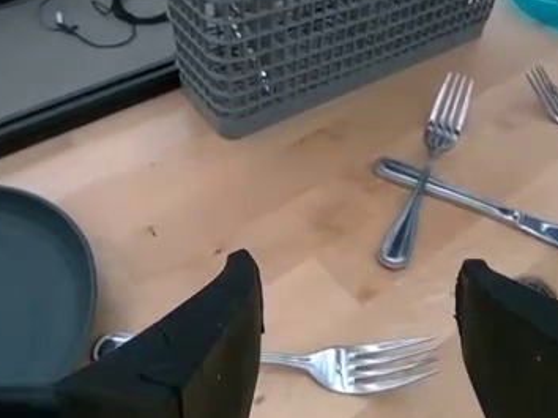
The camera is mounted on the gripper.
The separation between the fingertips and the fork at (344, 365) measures 19 centimetres.
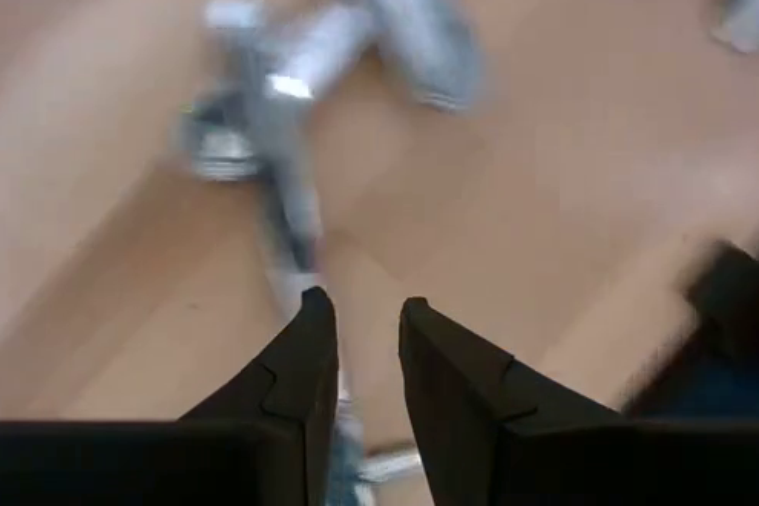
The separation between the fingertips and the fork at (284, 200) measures 4 centimetres.
